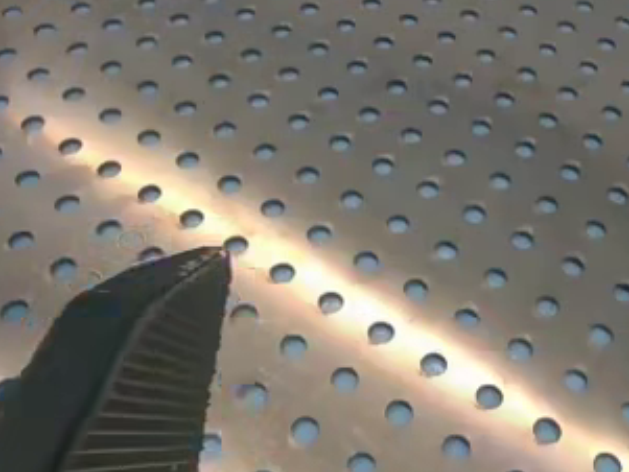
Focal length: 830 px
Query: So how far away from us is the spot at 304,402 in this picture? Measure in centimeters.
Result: 20.6
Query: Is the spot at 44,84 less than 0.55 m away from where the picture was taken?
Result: Yes
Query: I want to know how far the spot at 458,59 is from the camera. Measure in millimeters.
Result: 287
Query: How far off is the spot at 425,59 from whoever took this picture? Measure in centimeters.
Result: 28.9
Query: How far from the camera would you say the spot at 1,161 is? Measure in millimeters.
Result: 255
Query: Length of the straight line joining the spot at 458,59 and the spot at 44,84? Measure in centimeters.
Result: 13.9
